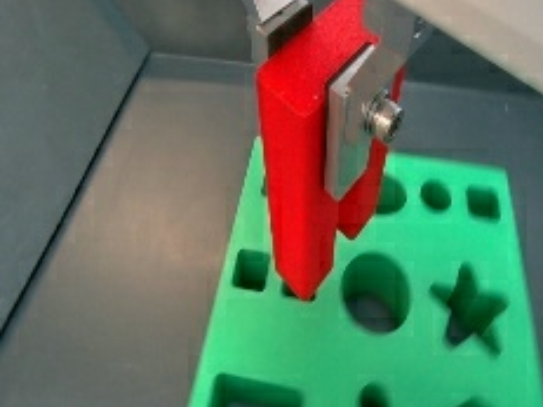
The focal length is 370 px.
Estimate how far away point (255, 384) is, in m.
0.251
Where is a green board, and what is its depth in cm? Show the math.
Location: (410, 384)
Edges: (210, 325), (538, 356)
Span in pixels = √((538 - 210)² + (356 - 325)²) = 329 px
Real span ≈ 22.7 cm
Distance = focal length · real span / span in pixels = 370 · 22.7 / 329 = 25.5 cm
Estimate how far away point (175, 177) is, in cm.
39.4
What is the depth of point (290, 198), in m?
0.145
